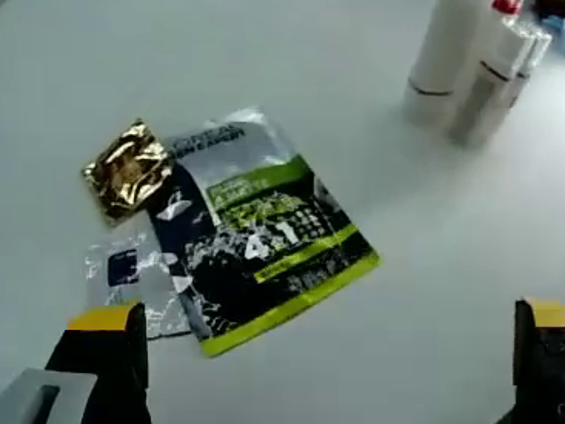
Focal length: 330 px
Input: Depth check: which is nearer the camera, pixel (163, 104) or pixel (239, 59)?
A. pixel (239, 59) B. pixel (163, 104)
Output: B
Input: Find the real distance, not the image one, between pixel (183, 326) and pixel (265, 420).
A. 7 cm B. 3 cm C. 4 cm
Output: A
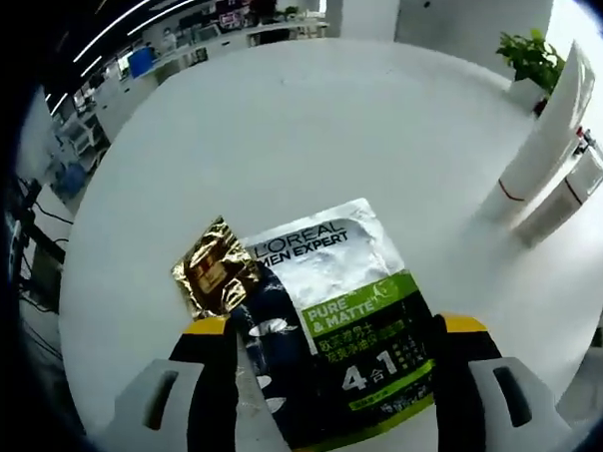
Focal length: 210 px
Input: Depth check: which is nearer the camera, pixel (324, 197) or pixel (374, 119)?
A. pixel (374, 119) B. pixel (324, 197)
Output: B
Input: Find the real distance, not the image one, between pixel (155, 199) and pixel (324, 197).
A. 8 cm B. 19 cm C. 12 cm
Output: B
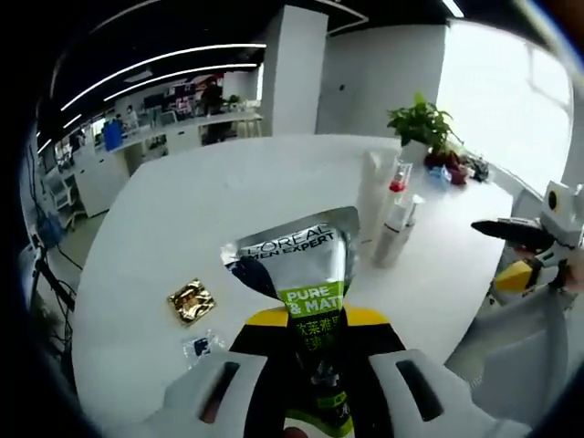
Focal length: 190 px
Input: Depth check: which is nearer the camera, pixel (171, 244) or pixel (284, 314)?
A. pixel (284, 314) B. pixel (171, 244)
Output: A
Input: Find the real distance, not the image one, between pixel (171, 244) and pixel (225, 127).
A. 702 cm B. 1538 cm C. 3370 cm D. 320 cm
Output: D
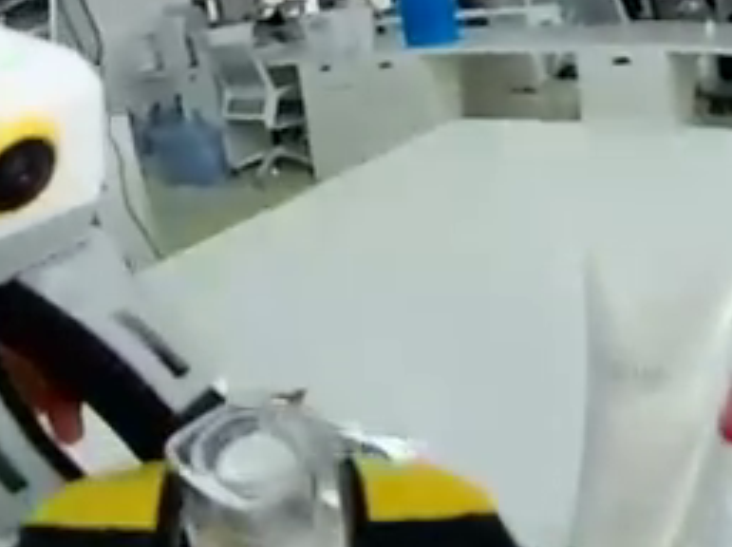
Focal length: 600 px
Input: Depth check: which is nearer the camera, pixel (650, 237) or pixel (277, 178)?
A. pixel (277, 178) B. pixel (650, 237)
Output: B
Input: Find the real distance, not the image one, between pixel (277, 178) and pixel (126, 203).
A. 151 cm B. 286 cm
Output: A
